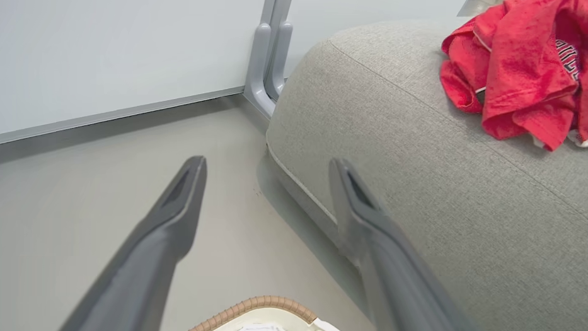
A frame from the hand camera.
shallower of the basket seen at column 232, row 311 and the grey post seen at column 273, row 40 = the basket
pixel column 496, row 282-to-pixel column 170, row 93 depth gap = 26 cm
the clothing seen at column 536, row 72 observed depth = 31 cm
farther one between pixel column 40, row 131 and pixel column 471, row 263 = pixel column 40, row 131
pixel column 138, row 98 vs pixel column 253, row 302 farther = pixel column 138, row 98
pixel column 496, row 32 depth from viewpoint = 35 cm
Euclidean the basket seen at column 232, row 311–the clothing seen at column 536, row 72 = 37 cm
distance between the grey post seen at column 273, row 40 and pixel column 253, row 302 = 55 cm
